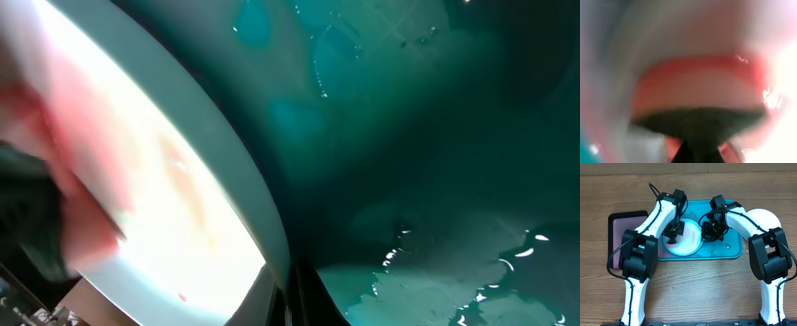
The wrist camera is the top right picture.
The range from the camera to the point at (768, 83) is 3 inches.
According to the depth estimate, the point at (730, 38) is 3 inches from the camera.
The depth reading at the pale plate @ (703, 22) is 3 inches.
